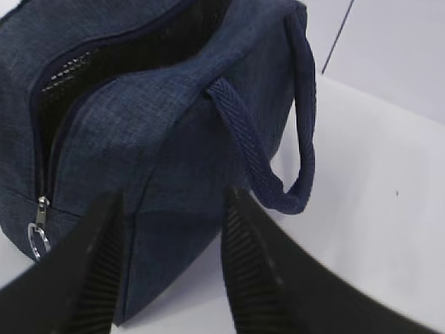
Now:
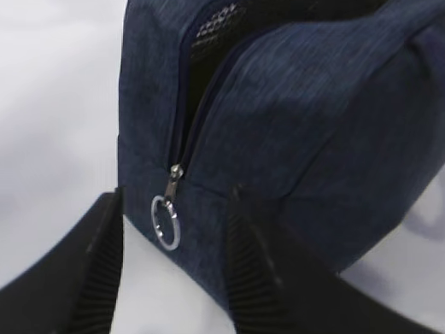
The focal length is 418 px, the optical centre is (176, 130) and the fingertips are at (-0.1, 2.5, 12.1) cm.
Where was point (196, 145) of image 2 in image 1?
[55, 180]
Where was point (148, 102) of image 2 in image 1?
[10, 146]
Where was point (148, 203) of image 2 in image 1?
[24, 229]
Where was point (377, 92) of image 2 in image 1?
[183, 134]
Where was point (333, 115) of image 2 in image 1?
[150, 155]
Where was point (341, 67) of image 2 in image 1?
[154, 117]
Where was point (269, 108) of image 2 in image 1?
[105, 152]
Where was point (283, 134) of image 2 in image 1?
[119, 170]
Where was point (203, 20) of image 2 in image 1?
[48, 77]
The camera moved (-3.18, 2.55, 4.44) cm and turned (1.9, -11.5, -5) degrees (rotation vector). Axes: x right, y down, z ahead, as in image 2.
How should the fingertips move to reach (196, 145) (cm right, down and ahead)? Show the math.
In image 1: (55, 180)
Lens distortion: small
Without the rotation = (55, 180) rotated by (-1.9, 11.5, 5) degrees = (137, 185)
Parallax in x = 137 − 196 = -59 px
Pixels from centre = 137 − 176 = -39 px
Depth = (focal length × move right − pixels from centre × move ahead) / parallax = (418 × (-3.18) − (-39) × 4.44) / (-59) = (-1329.24 − (-173.16)) / (-59) = -1156.08 / (-59) = 19.6 cm
Right of the camera = (x − centre x) × depth / focal length = (196 − 176) × 19.6 / 418 = 0.9 cm
Down from the camera = (y − centre y) × depth / focal length = (145 − 130) × 19.6 / 418 = 0.7 cm
Offset = (right, down, depth) − fingertips = (0.9, 0.7, 19.6) − (-0.1, 2.5, 12.1) = (1.0, -1.8, 7.5) cm
Between the fingers? no
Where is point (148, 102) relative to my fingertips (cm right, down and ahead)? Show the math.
In image 1: (10, 146)
Lens distortion: small
Without the rotation = (10, 146) rotated by (-1.9, 11.5, 5) degrees = (100, 148)
Parallax in x = 100 − 148 = -48 px
Pixels from centre = 100 − 176 = -76 px
Depth = (focal length × move right − pixels from centre × move ahead) / parallax = (418 × (-3.18) − (-76) × 4.44) / (-48) = (-1329.24 − (-337.44)) / (-48) = -991.8 / (-48) = 20.7 cm
Right of the camera = (x − centre x) × depth / focal length = (148 − 176) × 20.7 / 418 = -1.4 cm
Down from the camera = (y − centre y) × depth / focal length = (102 − 130) × 20.7 / 418 = -1.4 cm
Offset = (right, down, depth) − fingertips = (-1.4, -1.4, 20.7) − (-0.1, 2.5, 12.1) = (-1.3, -3.9, 8.6) cm
Between the fingers? no
